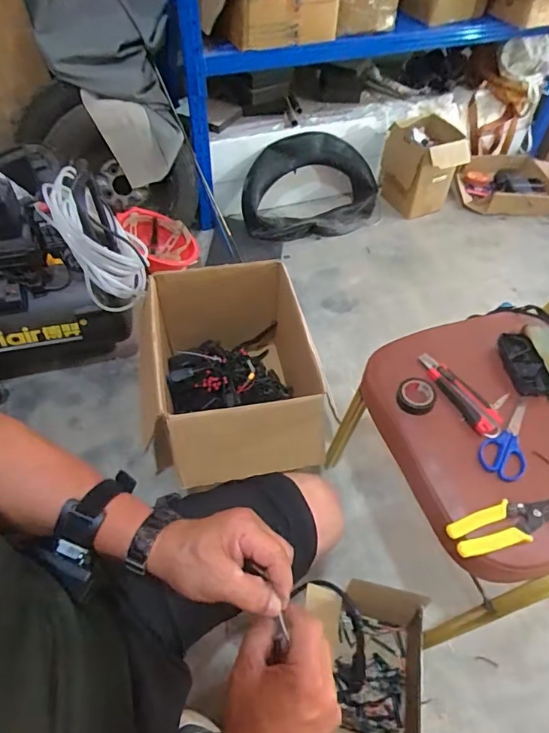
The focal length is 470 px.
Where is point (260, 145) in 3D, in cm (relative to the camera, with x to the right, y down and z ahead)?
(-4.5, -71.6, 151.4)

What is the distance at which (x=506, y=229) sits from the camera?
5.454 ft

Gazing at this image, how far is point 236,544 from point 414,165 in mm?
1538

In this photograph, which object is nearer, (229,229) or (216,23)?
(216,23)

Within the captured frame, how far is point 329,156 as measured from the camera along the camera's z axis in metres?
1.577

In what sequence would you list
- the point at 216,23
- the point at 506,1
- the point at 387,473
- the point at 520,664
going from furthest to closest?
the point at 506,1, the point at 216,23, the point at 387,473, the point at 520,664

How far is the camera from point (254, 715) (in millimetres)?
335

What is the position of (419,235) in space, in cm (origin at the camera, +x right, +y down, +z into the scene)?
(50.6, -45.6, 163.0)

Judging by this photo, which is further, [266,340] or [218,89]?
[218,89]

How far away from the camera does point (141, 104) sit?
1.310 metres

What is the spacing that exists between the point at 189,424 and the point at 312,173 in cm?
112.7

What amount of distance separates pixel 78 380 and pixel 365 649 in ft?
3.013

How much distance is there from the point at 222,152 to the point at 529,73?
3.860ft

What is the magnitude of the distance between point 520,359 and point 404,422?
225mm

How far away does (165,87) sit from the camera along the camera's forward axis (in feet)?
4.576

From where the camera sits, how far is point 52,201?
989 millimetres

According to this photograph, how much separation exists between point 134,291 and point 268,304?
313 mm

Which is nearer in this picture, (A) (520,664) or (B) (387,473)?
(A) (520,664)

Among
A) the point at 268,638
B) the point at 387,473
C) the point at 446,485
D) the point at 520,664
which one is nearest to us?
the point at 268,638

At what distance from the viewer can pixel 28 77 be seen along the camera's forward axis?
1.305 metres

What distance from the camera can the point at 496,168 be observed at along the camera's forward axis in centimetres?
181.5

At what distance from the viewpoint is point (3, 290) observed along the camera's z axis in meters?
1.004

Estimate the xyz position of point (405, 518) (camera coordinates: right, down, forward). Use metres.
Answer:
(0.295, 0.343, 1.050)
